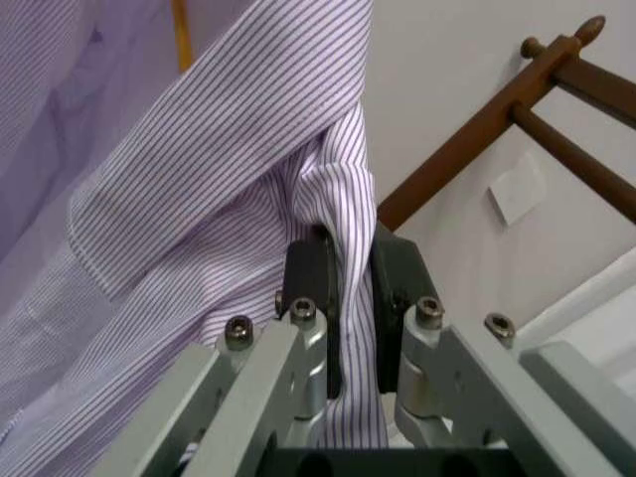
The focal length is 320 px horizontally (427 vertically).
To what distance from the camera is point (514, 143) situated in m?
0.556

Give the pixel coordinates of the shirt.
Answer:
(338, 209)

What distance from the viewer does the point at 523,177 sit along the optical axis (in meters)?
0.569

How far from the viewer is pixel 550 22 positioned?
0.497m
